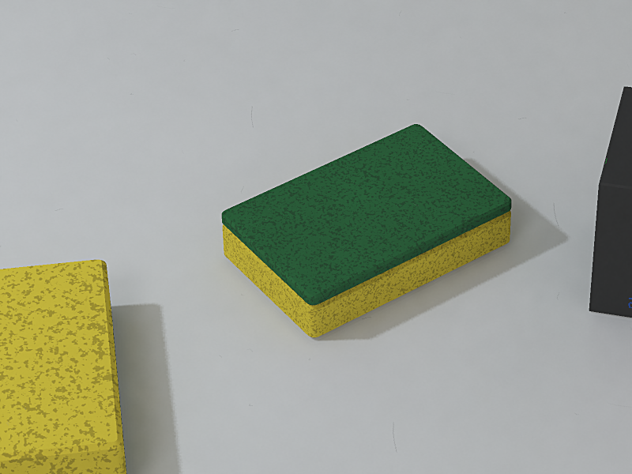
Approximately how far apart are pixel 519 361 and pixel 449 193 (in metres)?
0.089

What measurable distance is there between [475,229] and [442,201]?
1.9 centimetres

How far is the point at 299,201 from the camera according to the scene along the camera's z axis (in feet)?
3.321

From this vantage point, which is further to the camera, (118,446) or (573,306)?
(573,306)

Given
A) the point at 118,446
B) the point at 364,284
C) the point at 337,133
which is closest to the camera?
the point at 118,446

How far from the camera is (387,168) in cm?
102.9

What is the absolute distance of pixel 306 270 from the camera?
977mm

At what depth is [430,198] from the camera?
101.2 centimetres

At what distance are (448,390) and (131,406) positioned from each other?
13.3 centimetres

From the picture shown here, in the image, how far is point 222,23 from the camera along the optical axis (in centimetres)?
116.2

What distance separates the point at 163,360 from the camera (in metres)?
0.973

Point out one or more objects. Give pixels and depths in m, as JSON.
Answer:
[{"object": "sponge", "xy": [366, 229], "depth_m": 0.997}]

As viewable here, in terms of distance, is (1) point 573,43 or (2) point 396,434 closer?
(2) point 396,434

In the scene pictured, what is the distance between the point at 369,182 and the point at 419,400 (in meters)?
0.117

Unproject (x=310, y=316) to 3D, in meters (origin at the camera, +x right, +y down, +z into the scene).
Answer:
(-0.002, 0.034, 0.972)

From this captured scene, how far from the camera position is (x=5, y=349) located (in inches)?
36.92

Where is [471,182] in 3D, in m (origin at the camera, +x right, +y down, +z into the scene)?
(0.069, -0.025, 1.020)

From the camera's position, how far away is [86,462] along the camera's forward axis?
899 mm
